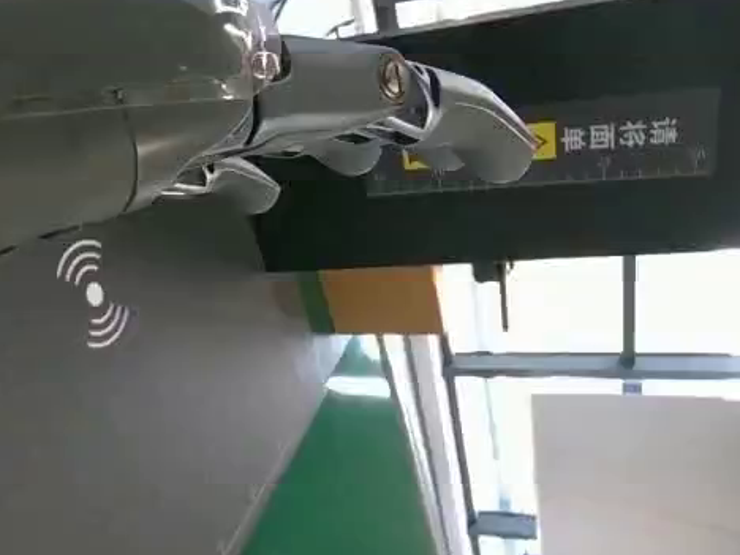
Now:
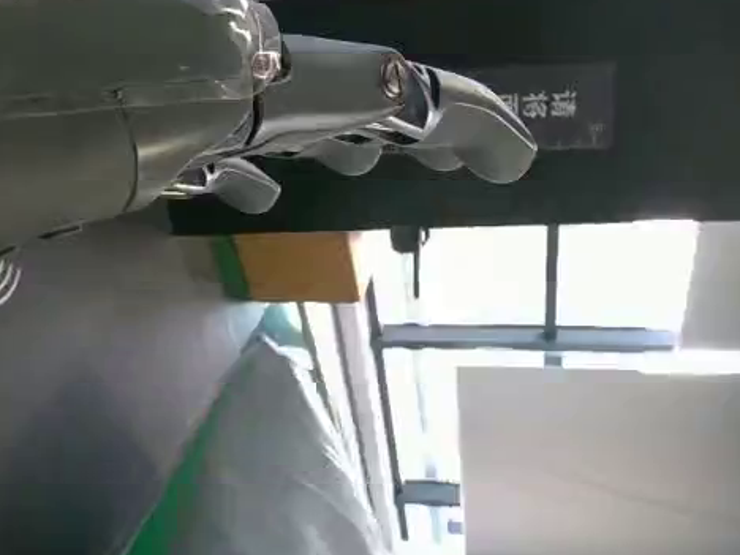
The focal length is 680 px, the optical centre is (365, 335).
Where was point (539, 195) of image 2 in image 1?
[636, 225]
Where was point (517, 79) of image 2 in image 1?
[614, 109]
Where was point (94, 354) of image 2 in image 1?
[189, 391]
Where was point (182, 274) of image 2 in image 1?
[270, 309]
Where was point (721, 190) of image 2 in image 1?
out of view
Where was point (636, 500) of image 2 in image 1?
[726, 536]
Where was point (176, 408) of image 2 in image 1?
[264, 443]
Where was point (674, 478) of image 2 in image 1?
out of view
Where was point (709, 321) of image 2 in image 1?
out of view
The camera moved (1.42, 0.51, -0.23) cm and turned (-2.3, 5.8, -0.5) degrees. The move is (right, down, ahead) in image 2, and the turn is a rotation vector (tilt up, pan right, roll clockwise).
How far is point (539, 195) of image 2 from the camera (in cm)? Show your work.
In image 1: (636, 225)
Lens distortion: small
Corrected for the turn = (636, 225) rotated by (2.3, -5.8, 0.5) degrees = (562, 203)
Shift in x = 562 - 539 = 23 px
Pixels from centre = 562 - 365 = 197 px
Depth = (focal length * move right - pixels from centre * move ahead) / shift = (680 * 1.42 - 197 * (-0.23)) / 23 = (965.6 - (-45.31)) / 23 = 1010.91 / 23 = 44.0 cm
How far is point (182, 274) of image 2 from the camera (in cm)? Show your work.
In image 1: (270, 309)
Lens distortion: small
Corrected for the turn = (270, 309) rotated by (2.3, -5.8, 0.5) degrees = (199, 280)
Shift in x = 199 - 182 = 17 px
Pixels from centre = 199 - 365 = -166 px
Depth = (focal length * move right - pixels from centre * move ahead) / shift = (680 * 1.42 - (-166) * (-0.23)) / 17 = (965.6 - 38.18) / 17 = 927.42 / 17 = 54.6 cm
